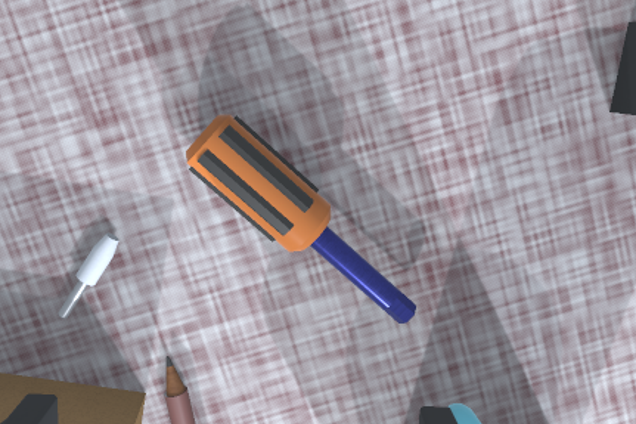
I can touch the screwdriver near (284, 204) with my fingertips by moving 0.3 inches right, 0.9 inches up and 4.2 inches forward.
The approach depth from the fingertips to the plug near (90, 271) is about 4.8 inches.
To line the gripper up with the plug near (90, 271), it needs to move 2.6 inches left.
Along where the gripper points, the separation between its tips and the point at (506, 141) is 5.3 inches.
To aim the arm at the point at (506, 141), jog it 3.7 inches right and 1.7 inches up.
